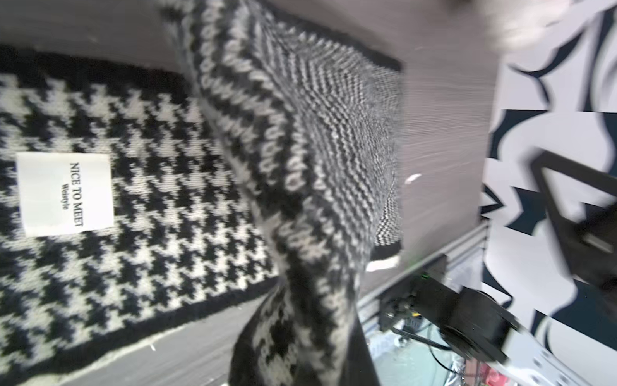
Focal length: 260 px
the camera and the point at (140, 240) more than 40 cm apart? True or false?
False

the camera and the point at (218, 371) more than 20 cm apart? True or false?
True

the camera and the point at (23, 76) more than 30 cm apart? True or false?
False

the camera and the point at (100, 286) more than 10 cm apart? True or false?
True

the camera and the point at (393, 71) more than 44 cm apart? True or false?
False

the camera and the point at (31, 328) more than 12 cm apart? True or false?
True

